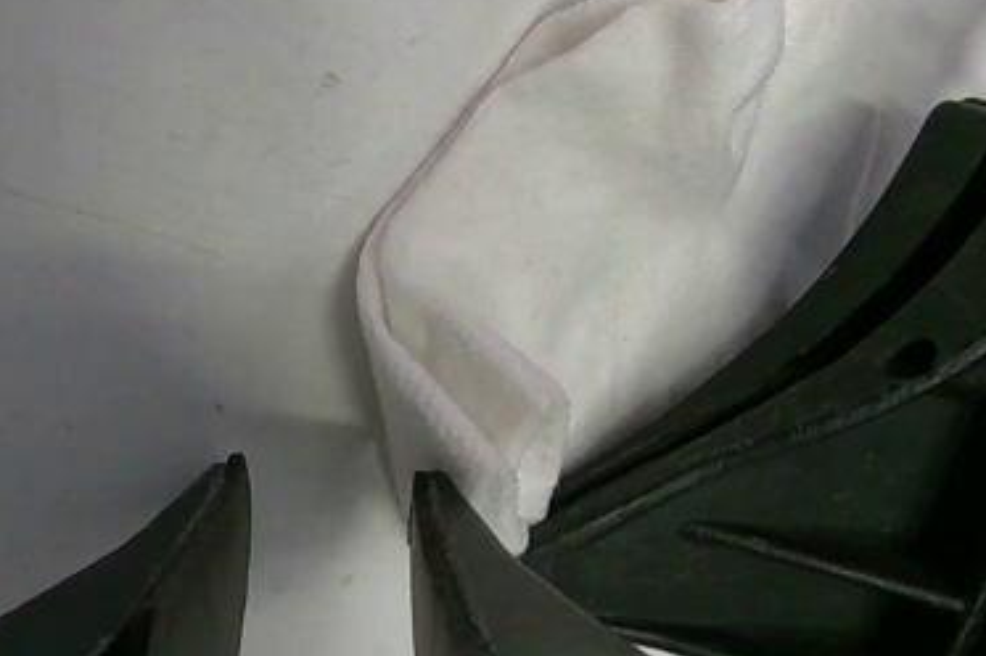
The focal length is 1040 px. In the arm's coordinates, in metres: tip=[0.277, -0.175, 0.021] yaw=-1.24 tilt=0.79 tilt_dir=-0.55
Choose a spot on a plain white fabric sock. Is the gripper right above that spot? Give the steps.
Plain white fabric sock: at (685, 136)
Spot straight below the gripper: (277, 455)
Offset right in the picture ≈ 0.069 m
Offset up in the picture ≈ 0.044 m
Picture right, in the arm's axes = (cos(yaw), sin(yaw)) = (cos(-1.24), sin(-1.24)) = (0.325, -0.946)
Picture up, in the arm's axes = (-sin(yaw), cos(yaw)) = (0.946, 0.325)
Move = offset right × picture right + offset up × picture up = 0.069 × (0.325, -0.946) + 0.044 × (0.946, 0.325) = (0.064, -0.051) m
New position = tip + move = (0.277, -0.175) + (0.064, -0.051) = (0.341, -0.226) m
Length of the move = √(0.064² + (-0.051)²) = 0.082 m
Lined up (within 0.02 m)? 0.082 ≥ 0.02, so no
